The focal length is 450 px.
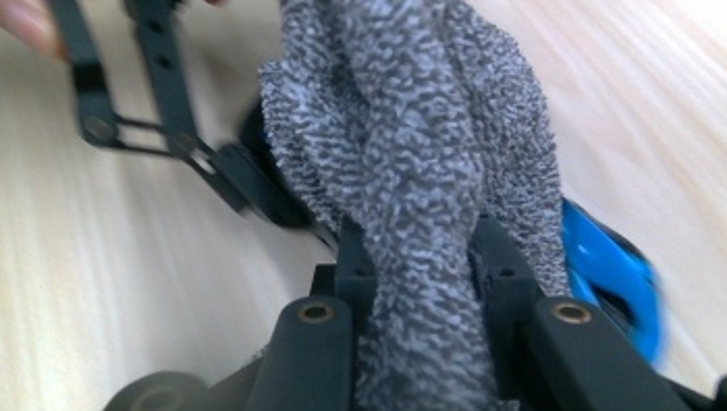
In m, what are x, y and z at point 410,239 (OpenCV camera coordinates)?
(0.008, 0.006, 0.077)

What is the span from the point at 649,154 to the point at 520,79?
0.321 ft

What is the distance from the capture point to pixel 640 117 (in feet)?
0.580

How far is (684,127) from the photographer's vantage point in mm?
173

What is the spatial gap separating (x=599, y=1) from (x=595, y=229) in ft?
0.455

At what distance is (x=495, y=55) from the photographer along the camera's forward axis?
0.326ft

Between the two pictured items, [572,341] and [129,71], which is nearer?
[572,341]

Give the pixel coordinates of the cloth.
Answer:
(424, 121)

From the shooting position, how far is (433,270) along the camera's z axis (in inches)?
2.95

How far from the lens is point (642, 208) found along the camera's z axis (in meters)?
0.160

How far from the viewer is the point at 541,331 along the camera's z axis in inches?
2.63

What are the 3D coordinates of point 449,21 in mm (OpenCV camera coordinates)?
(18, -38, 94)

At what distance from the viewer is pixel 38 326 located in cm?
16.6

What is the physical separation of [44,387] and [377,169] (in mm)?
151

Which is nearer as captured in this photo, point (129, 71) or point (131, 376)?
point (131, 376)

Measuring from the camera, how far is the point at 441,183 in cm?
7.9

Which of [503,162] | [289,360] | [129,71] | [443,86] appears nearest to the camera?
[289,360]

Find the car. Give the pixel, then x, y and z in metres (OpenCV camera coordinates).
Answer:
[605,277], at (0.064, 0.019, 0.117)

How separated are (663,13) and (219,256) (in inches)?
8.53
